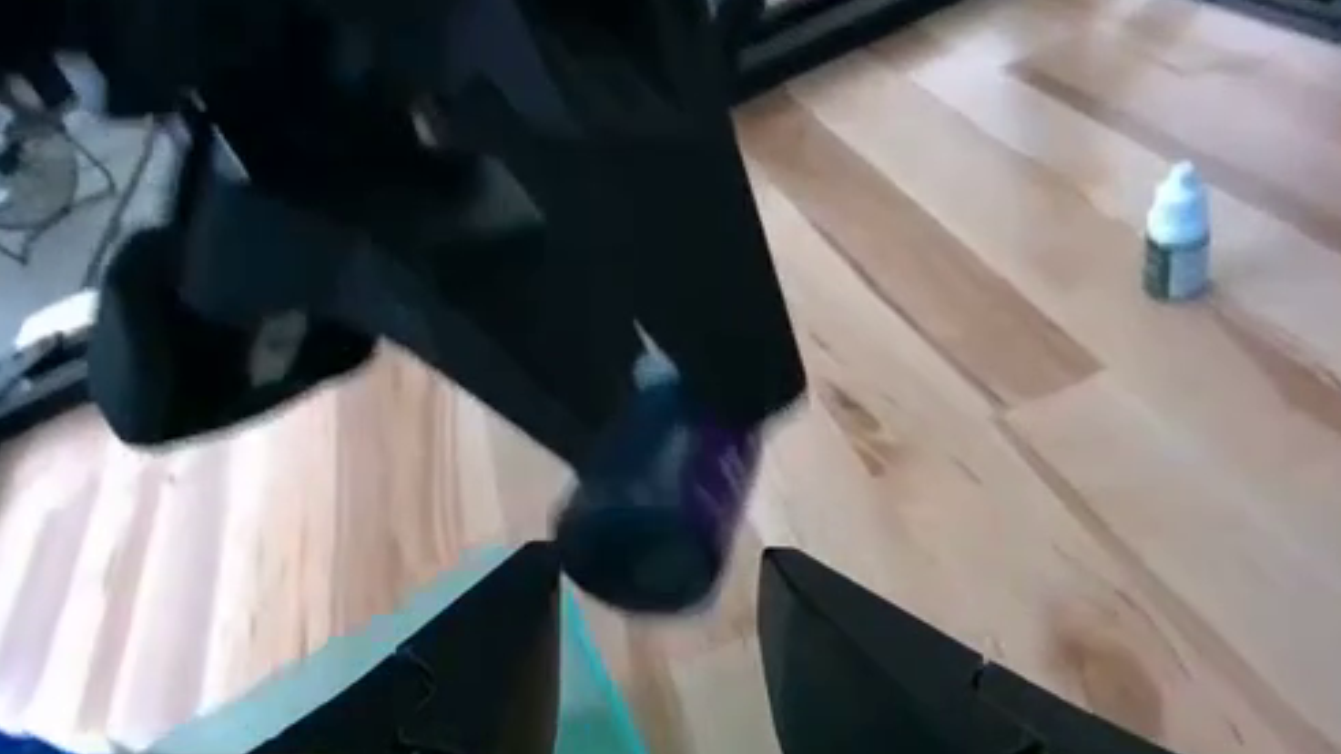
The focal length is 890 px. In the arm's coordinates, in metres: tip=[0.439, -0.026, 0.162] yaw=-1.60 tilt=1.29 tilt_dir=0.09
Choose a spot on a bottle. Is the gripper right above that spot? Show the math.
Bottle: pixel (1175, 266)
Where the gripper would land: (677, 592)
Error right in the image ~ 0.155 m
Error up in the image ~ 0.202 m
Image right, in the arm's axes = (cos(yaw), sin(yaw)) = (cos(-1.60), sin(-1.60)) = (-0.029, -1.000)
Image up, in the arm's axes = (-sin(yaw), cos(yaw)) = (1.000, -0.029)
Move = error right * image right + error up * image up = 0.155 * (-0.029, -1.000) + 0.202 * (1.000, -0.029) = (0.198, -0.161) m
Goal = tip + move = (0.439, -0.026) + (0.198, -0.161) = (0.637, -0.187) m
Length of the move = sqrt(0.198**2 + (-0.161)**2) = 0.255 m
Lined up (within 0.02 m)? 0.255 >= 0.02, so no
